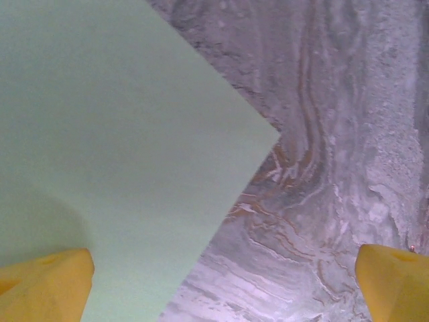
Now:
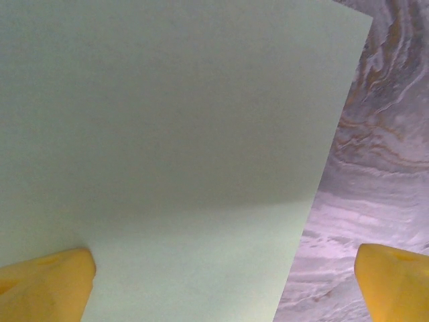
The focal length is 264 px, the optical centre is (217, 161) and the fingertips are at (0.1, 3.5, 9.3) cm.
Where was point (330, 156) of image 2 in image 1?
[244, 232]
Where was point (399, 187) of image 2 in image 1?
[288, 271]
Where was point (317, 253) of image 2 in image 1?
[212, 316]
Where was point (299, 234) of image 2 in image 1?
[202, 294]
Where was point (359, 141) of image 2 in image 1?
[268, 227]
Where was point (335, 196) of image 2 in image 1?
[240, 267]
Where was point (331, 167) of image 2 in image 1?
[243, 241]
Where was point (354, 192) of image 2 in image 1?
[255, 267]
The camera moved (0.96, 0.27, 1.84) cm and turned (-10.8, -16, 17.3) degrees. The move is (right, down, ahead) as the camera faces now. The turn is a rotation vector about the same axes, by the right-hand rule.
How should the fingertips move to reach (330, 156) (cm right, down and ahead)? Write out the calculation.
In image 1: (244, 232)
Lens distortion: small
With the camera's turn undone = (244, 232) rotated by (10.8, 16, -17.3) degrees = (334, 161)
Parallax in y = 161 − 156 = 5 px, too small to triangulate
Depth by eye ≈ 11.1 cm
Right of the camera = (x − centre x) × depth ÷ focal length = (330 − 217) × 11.1 ÷ 264 = 4.8 cm
Down from the camera = (y − centre y) × depth ÷ focal length = (156 − 161) × 11.1 ÷ 264 = -0.2 cm
Offset = (right, down, depth) − fingertips = (4.8, -0.2, 11.1) − (0.1, 3.5, 9.3) = (4.7, -3.7, 1.8) cm
Between the fingers? no
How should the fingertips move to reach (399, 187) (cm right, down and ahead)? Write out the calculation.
In image 1: (288, 271)
Lens distortion: small
With the camera's turn undone = (288, 271) rotated by (10.8, 16, -17.3) degrees = (395, 188)
Parallax in x = 395 − 399 = -4 px, too small to triangulate
Depth by eye ≈ 12.9 cm
Right of the camera = (x − centre x) × depth ÷ focal length = (399 − 217) × 12.9 ÷ 264 = 8.9 cm
Down from the camera = (y − centre y) × depth ÷ focal length = (187 − 161) × 12.9 ÷ 264 = 1.3 cm
Offset = (right, down, depth) − fingertips = (8.9, 1.3, 12.9) − (0.1, 3.5, 9.3) = (8.8, -2.2, 3.6) cm
Between the fingers? no
